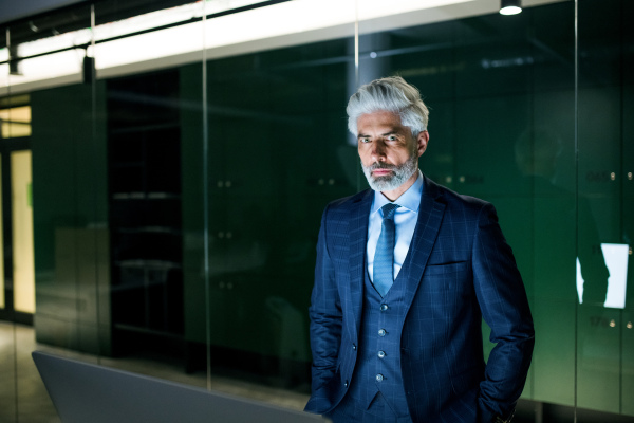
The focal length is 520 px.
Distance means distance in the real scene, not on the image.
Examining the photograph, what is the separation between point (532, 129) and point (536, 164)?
17 centimetres

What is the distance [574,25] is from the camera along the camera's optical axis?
2373 mm

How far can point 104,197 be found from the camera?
3920 millimetres

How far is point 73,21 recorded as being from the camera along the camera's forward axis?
3.88m

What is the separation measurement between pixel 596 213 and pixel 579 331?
56cm

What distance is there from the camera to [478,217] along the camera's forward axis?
1506 mm

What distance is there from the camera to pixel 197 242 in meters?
3.74

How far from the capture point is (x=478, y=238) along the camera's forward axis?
149 cm

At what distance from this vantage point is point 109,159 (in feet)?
12.8

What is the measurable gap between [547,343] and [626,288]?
1.45ft

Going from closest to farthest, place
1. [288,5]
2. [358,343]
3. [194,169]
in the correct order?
[358,343] < [288,5] < [194,169]

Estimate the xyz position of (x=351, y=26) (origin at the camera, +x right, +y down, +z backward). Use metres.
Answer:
(0.19, -1.05, -2.95)

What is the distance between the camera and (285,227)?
11.0 ft

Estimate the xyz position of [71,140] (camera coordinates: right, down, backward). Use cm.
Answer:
(-187, -54, -396)

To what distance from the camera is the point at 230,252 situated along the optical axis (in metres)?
3.56

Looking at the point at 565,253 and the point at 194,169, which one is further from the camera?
the point at 194,169

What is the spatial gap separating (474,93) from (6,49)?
3.66 meters

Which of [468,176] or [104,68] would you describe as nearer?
[468,176]

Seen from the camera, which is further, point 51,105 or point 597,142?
point 51,105

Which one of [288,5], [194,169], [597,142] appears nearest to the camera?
[597,142]

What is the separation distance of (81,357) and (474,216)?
3.61 m

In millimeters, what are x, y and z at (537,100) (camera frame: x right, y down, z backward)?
(1046, -524, -2467)

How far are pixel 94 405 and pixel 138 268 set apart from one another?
10.3 ft
